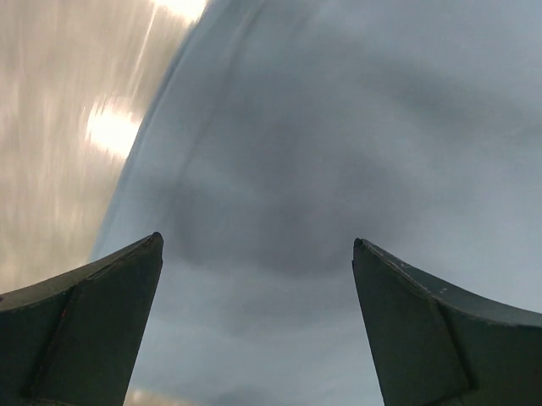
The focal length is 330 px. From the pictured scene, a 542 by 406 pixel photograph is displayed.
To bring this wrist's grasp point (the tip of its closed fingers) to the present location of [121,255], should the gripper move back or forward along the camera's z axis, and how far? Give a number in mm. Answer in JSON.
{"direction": "back", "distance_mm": 33}

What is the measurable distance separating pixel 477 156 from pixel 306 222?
96mm

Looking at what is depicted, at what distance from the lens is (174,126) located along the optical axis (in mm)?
154

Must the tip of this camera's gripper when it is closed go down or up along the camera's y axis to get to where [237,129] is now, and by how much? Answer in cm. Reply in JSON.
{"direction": "up", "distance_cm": 5.3}

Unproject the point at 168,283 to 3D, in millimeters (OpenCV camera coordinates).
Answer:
(-57, 44, 186)

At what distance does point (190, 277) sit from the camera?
0.186 meters

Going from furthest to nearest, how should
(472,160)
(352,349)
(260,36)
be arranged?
1. (352,349)
2. (472,160)
3. (260,36)

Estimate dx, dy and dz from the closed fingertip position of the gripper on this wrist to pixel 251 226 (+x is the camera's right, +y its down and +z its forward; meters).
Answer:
(-0.004, -0.006, 0.027)

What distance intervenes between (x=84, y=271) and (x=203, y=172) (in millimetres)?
76

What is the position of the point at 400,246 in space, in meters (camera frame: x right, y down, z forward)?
(0.075, 0.024, 0.189)

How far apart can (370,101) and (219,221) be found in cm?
9.5

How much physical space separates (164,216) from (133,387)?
0.417 feet

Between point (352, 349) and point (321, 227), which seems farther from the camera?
point (352, 349)

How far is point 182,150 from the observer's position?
15.8cm

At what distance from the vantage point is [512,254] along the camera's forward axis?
0.650 feet

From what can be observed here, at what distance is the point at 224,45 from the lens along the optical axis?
0.468 ft

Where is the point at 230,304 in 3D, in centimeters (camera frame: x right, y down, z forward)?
(-2.3, 5.8, 19.5)

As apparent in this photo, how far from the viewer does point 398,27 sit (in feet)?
0.477

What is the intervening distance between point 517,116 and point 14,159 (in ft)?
0.806

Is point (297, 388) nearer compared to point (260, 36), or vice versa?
point (260, 36)

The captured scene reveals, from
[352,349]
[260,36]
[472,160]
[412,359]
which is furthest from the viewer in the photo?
[352,349]

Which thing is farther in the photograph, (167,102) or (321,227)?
(321,227)

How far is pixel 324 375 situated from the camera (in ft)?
0.736

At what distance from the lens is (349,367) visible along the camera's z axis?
8.78 inches

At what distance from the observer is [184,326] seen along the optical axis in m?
0.199

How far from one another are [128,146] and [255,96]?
0.210 feet

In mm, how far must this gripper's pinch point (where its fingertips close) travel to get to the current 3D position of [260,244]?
32
